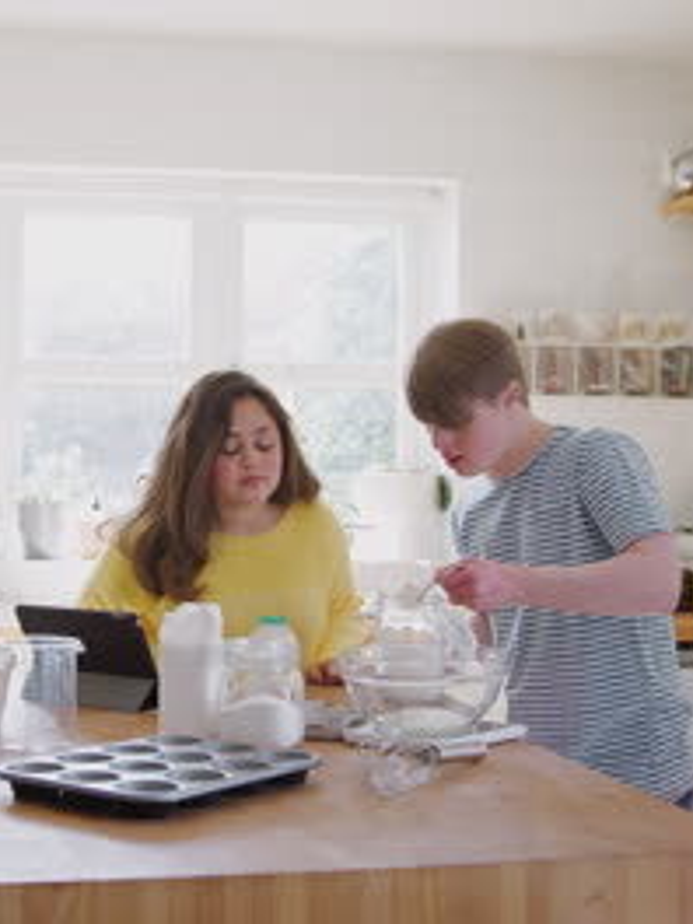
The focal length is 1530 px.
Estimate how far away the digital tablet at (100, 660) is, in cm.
220.1
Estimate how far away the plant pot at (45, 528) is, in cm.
429.3
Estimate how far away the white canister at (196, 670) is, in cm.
192.0
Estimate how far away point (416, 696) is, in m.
1.827
